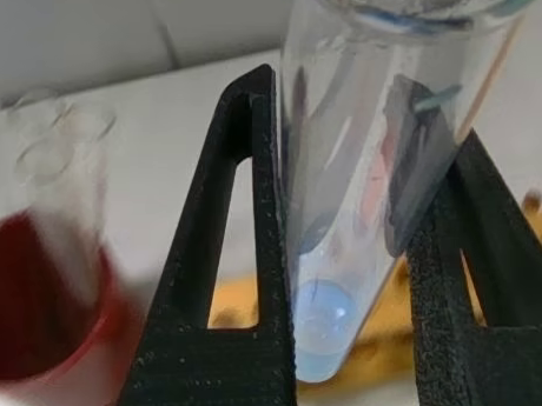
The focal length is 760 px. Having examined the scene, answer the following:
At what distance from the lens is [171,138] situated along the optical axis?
18.74 inches

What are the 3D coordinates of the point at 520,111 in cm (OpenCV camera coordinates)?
(14.8, -5.5, 44.8)

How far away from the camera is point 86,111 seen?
0.497 meters

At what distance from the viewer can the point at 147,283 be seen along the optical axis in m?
0.432

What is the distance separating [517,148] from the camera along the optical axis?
0.437 m

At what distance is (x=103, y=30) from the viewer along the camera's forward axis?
0.460 metres

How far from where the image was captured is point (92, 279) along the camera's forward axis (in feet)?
1.129

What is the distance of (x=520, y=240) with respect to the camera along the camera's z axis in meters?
0.092

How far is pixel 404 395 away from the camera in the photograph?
385 millimetres

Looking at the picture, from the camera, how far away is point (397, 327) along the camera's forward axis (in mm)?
311
